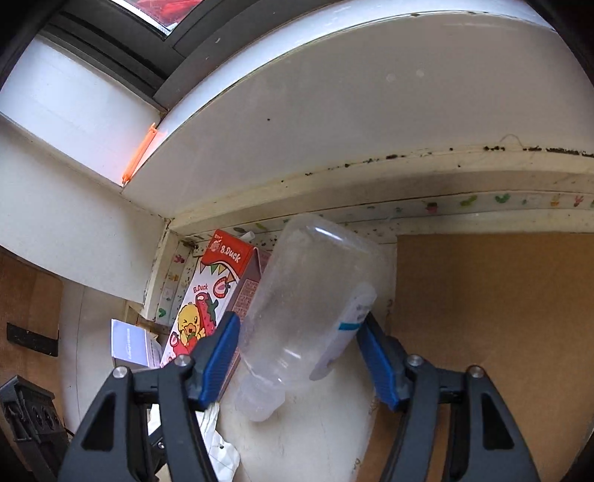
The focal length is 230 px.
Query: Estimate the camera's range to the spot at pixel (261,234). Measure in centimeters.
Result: 19.3
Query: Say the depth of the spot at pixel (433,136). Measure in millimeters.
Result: 86
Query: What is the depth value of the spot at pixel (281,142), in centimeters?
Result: 11.3
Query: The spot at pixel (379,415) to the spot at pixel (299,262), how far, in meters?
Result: 0.091
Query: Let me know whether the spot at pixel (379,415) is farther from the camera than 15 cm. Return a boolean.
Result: False
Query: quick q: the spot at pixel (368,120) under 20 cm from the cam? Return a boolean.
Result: True
